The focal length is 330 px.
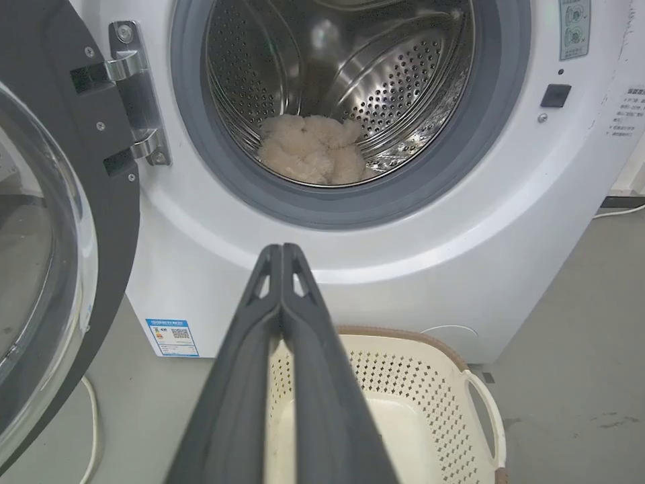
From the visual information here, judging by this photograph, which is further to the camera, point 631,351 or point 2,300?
point 631,351

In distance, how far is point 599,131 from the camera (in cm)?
33.4

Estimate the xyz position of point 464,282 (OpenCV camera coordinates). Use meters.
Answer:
(0.193, 0.056, 0.466)

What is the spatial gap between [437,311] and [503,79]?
32.0 cm

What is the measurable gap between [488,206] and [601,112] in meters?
0.14

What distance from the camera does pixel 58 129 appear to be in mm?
228

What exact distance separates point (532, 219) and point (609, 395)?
0.45 m

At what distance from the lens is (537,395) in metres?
0.60

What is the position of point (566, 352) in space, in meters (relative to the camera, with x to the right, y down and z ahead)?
(0.477, 0.218, 0.675)

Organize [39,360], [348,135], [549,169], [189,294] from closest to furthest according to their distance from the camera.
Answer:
1. [39,360]
2. [549,169]
3. [189,294]
4. [348,135]

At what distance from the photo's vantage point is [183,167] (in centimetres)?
36.6

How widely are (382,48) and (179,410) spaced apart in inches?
30.00

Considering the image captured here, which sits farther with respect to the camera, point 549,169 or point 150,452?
point 150,452

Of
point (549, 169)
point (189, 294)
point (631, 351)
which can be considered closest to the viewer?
point (549, 169)

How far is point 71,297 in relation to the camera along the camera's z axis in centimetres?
21.7

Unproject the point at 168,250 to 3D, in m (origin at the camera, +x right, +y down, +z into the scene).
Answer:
(-0.205, 0.012, 0.417)

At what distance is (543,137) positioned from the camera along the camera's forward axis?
0.36 m

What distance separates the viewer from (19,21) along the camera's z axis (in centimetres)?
18.4

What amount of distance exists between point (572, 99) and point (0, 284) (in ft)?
1.79

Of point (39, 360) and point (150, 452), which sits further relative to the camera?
point (150, 452)

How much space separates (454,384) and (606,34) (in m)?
0.43

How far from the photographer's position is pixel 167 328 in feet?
1.72

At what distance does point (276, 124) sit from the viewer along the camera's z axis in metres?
0.54
